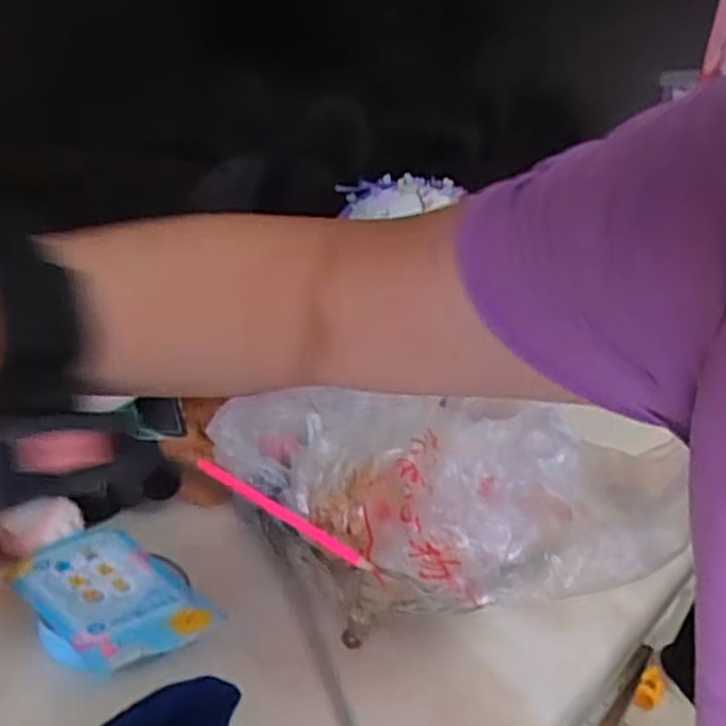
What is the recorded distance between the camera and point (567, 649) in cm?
53.5

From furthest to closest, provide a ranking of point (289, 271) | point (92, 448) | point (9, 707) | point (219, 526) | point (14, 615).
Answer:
1. point (219, 526)
2. point (14, 615)
3. point (9, 707)
4. point (289, 271)
5. point (92, 448)

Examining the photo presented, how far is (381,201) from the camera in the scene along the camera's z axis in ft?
2.123

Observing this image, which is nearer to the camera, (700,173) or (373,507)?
(700,173)

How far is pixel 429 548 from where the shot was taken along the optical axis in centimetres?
40.8

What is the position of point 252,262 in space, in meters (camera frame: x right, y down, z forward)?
(-0.049, -0.044, 0.326)

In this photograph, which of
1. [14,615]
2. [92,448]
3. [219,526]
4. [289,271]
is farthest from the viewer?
[219,526]

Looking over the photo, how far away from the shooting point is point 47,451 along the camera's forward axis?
10.30 inches

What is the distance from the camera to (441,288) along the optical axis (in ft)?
1.078

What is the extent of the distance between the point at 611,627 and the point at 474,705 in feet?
0.478

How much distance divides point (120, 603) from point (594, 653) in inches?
13.57

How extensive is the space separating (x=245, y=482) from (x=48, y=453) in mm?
250

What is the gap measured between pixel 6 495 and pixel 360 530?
254 mm

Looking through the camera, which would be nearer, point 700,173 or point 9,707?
point 700,173

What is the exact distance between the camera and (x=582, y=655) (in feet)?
1.750

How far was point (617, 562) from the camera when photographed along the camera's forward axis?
410 millimetres

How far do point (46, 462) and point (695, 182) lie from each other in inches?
9.11

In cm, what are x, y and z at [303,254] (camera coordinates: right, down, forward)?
(-2.7, -4.8, 33.1)

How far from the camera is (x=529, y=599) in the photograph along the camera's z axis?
419 millimetres

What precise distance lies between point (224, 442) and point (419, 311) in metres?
0.241

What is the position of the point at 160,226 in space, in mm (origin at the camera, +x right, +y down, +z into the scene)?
(-86, -58, 315)

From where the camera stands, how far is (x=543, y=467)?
0.433 meters

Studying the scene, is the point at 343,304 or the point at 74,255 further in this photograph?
the point at 343,304
